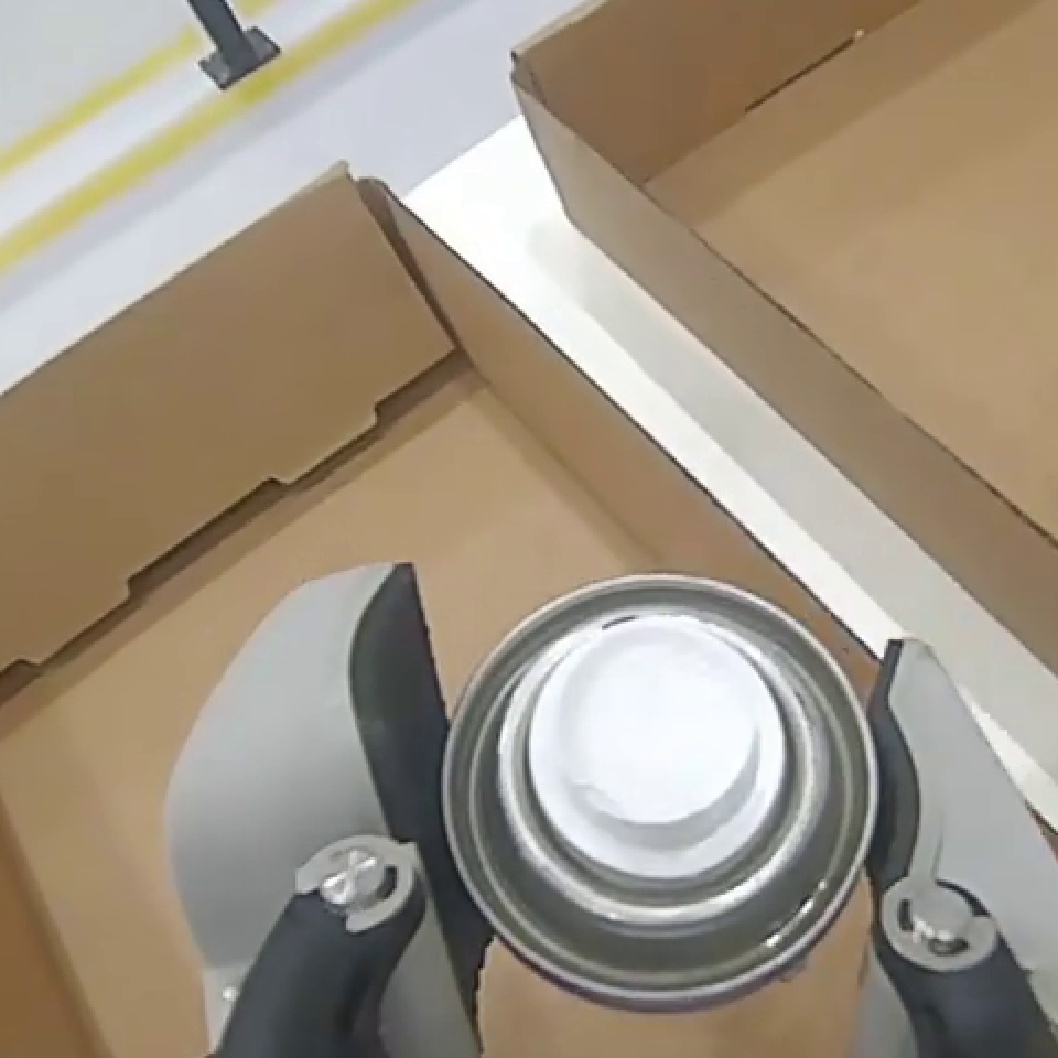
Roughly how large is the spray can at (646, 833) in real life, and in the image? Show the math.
True size: about 4.8 cm
Edges: (605, 1000), (710, 583)
Size in pixels = sqrt((710 - 605)^2 + (1000 - 583)^2) = 430 px
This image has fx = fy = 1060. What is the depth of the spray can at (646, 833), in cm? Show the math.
Depth = focal length * true size / size in pixels = 1060 * 4.8 / 430 = 11.8 cm
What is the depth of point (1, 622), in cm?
31.5
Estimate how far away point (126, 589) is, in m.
0.328
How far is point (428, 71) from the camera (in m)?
1.846
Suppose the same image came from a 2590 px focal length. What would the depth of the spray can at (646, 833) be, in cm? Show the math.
Depth = focal length * true size / size in pixels = 2590 * 4.8 / 430 = 28.9 cm
